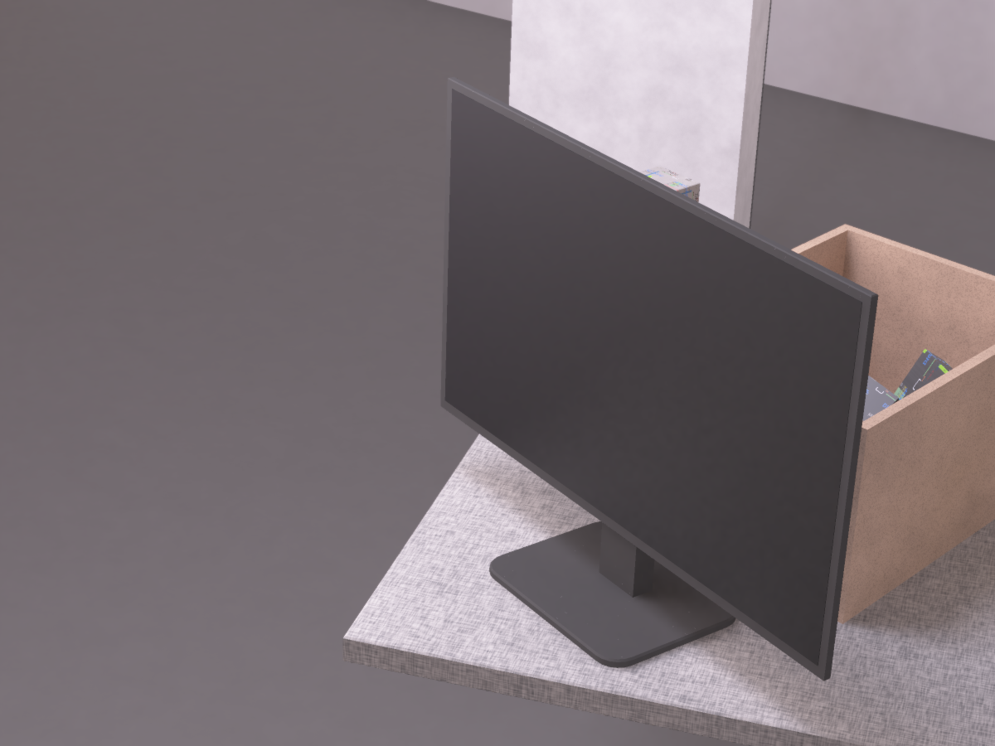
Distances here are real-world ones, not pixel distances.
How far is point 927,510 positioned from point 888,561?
7.3 centimetres

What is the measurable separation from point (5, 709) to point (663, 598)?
4.715ft

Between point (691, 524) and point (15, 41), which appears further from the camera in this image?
point (15, 41)

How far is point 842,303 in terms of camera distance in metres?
1.730

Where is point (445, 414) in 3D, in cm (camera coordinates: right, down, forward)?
(-10.0, 7.9, 406.7)

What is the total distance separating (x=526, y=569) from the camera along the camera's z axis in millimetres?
2148

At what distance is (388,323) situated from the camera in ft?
14.477

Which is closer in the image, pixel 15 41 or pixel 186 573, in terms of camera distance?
pixel 186 573

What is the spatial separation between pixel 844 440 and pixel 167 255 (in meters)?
3.105

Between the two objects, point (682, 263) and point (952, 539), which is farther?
point (952, 539)

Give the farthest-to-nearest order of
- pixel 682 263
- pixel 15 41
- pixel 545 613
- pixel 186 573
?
pixel 15 41, pixel 186 573, pixel 545 613, pixel 682 263

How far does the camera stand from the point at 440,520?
2247mm

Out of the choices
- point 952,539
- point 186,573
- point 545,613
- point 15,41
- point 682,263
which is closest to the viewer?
point 682,263

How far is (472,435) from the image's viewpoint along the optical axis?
13.102 ft

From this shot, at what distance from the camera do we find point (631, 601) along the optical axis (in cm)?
210.2

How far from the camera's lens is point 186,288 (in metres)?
4.534

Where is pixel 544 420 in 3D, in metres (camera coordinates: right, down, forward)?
(0.048, 0.048, 2.144)

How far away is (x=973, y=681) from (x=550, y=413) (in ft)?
1.605

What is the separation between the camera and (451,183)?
2.180 meters

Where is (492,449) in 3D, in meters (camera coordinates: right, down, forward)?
(-0.005, 0.087, 2.388)

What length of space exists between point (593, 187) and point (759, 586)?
1.315 ft

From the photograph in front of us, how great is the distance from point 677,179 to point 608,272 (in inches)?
24.22

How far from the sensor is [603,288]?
2003 millimetres
